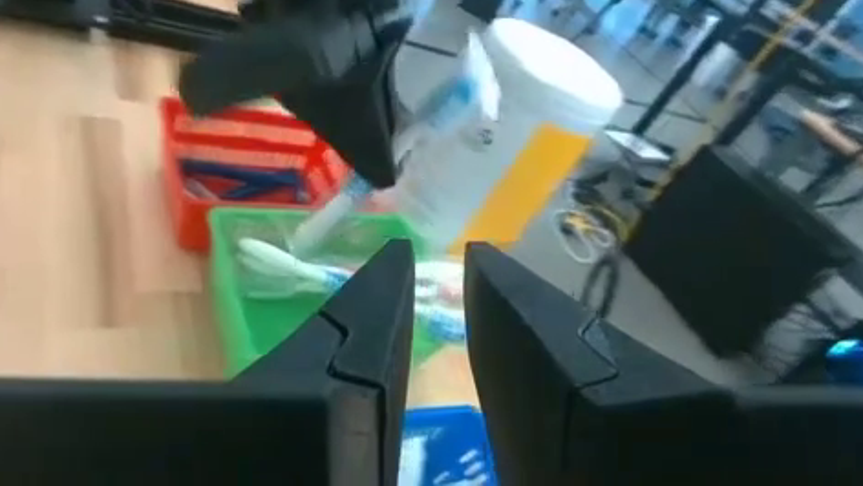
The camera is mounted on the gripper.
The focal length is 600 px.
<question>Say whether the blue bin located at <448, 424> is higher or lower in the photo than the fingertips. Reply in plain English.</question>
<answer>The blue bin located at <448, 424> is lower in the photo.</answer>
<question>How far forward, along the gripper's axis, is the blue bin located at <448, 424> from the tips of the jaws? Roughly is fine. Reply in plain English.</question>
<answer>To be level with the blue bin located at <448, 424>, the gripper must still advance 17 cm.</answer>
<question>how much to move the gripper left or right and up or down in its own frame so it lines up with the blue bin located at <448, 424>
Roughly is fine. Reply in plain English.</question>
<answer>In the gripper frame, pointing the fingers straight at the blue bin located at <448, 424> calls for a shift of 2 cm right and 20 cm down.</answer>
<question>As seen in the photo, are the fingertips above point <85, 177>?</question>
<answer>No.</answer>
